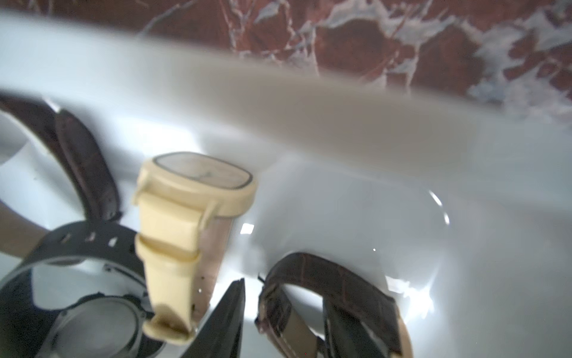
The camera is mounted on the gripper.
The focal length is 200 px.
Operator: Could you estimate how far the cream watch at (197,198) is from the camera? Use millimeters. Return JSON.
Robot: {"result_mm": 52}
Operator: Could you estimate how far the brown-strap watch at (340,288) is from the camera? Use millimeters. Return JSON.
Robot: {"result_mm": 78}
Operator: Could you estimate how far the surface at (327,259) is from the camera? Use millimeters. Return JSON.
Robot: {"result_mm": 94}
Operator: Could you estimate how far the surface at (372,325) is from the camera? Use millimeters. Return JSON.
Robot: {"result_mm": 69}
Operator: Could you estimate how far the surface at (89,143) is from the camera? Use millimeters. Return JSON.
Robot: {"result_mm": 89}
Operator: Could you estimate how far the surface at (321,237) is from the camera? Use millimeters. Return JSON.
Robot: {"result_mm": 91}
